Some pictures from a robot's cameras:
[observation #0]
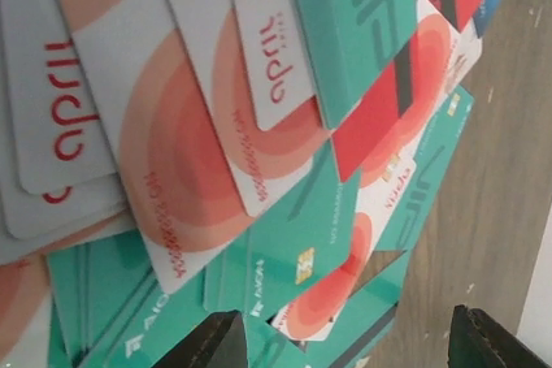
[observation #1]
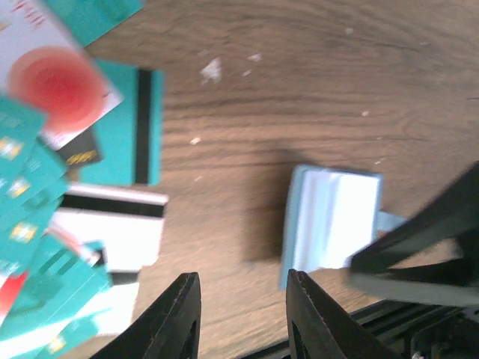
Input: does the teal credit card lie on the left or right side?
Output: Left
